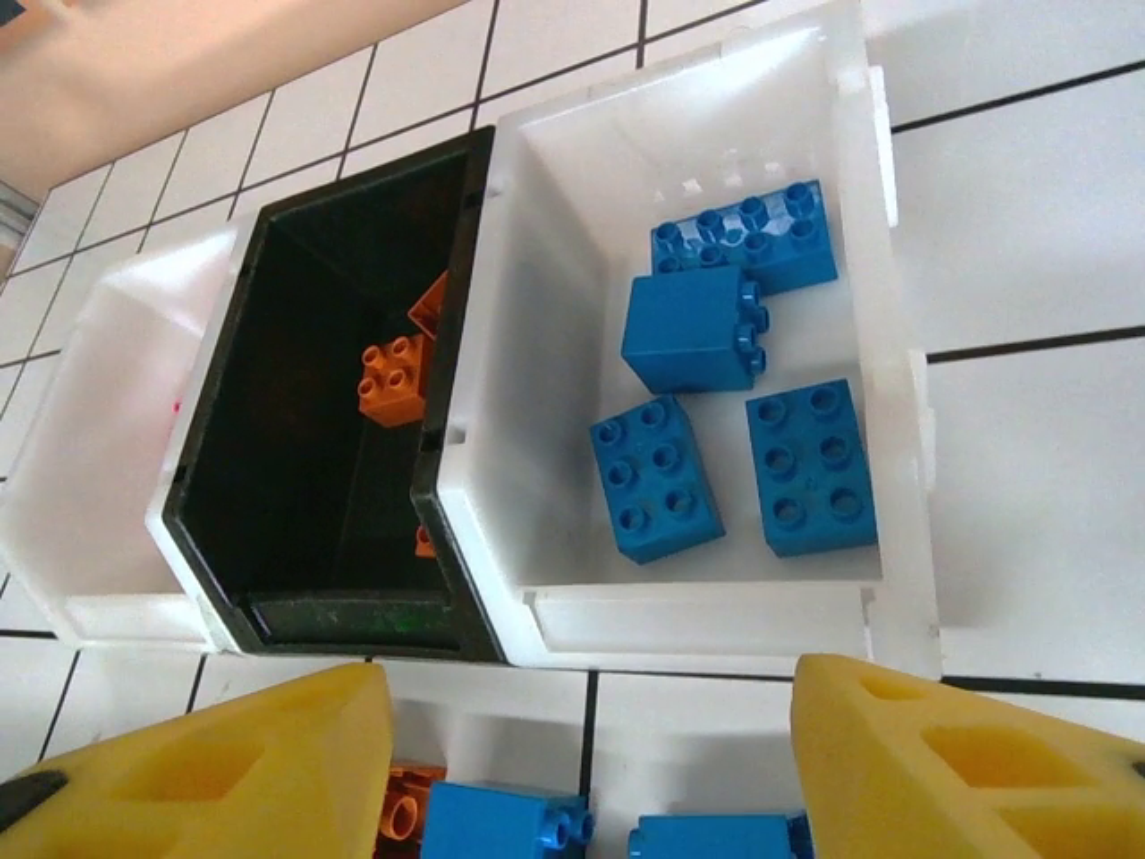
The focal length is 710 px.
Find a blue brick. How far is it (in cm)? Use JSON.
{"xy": [657, 493], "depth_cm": 22.7}
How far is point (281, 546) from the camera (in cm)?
28.2
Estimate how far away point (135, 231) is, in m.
0.540
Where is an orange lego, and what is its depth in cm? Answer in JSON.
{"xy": [390, 389], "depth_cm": 29.8}
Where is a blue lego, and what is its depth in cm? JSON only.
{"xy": [773, 233], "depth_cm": 24.9}
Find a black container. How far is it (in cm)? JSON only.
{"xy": [288, 514], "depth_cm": 28.6}
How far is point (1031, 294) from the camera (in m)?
0.221
